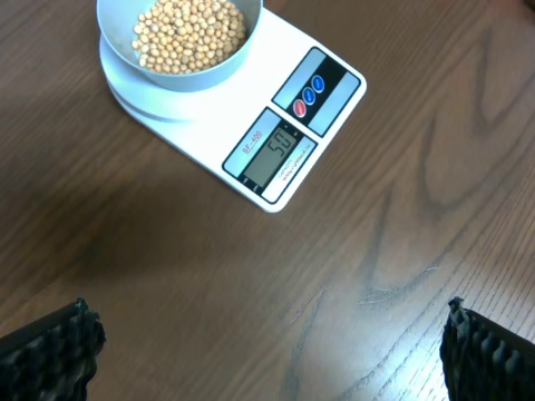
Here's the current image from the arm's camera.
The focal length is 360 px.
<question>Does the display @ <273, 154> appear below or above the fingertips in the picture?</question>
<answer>above</answer>
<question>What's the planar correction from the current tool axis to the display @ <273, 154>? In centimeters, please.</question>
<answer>left by 0.1, then down by 2.7</answer>
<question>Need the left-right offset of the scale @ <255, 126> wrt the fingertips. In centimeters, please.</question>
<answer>left by 1.6</answer>
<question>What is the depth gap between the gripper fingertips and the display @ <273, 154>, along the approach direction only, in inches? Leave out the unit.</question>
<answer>8.7</answer>
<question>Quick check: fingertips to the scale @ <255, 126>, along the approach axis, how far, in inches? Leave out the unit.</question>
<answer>9.2</answer>
